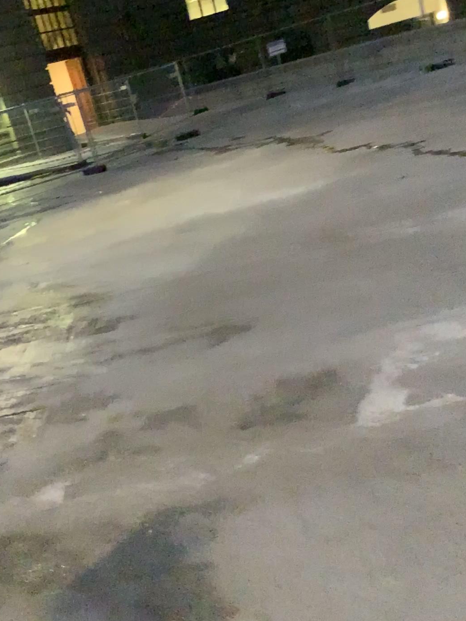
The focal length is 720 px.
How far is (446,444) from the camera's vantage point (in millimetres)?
2743

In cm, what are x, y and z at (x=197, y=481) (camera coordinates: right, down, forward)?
(-15, 69, 291)

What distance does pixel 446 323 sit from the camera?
3.79m

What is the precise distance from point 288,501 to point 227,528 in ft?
0.80

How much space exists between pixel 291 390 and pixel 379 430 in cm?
64

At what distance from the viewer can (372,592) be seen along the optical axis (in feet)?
6.94

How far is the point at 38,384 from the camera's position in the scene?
14.4 feet

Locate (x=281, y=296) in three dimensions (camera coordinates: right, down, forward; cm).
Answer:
(32, -9, 485)

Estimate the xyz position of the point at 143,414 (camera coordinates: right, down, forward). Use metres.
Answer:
(-0.46, 0.53, 3.64)

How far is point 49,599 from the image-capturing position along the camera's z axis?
2426 millimetres

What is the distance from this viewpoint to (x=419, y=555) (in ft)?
7.27

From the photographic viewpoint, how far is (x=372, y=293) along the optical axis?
449 cm

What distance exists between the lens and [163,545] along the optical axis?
2565 mm

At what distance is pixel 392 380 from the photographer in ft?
11.0
